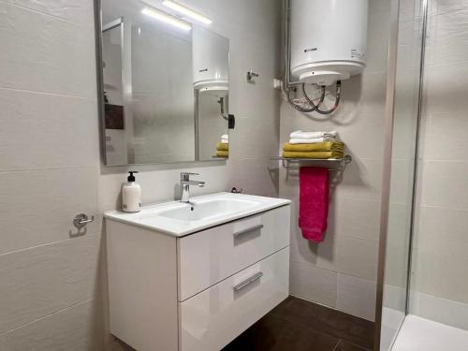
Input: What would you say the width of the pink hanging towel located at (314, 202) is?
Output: 0.17 m
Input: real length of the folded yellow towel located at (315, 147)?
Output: 0.35 m
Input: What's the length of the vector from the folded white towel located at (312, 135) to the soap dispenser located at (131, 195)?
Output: 1.14 m
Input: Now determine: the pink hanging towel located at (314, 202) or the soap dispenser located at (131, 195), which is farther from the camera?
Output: the pink hanging towel
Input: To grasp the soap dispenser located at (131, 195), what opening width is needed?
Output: 0.08 m
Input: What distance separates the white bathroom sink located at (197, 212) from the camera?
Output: 1.91 m
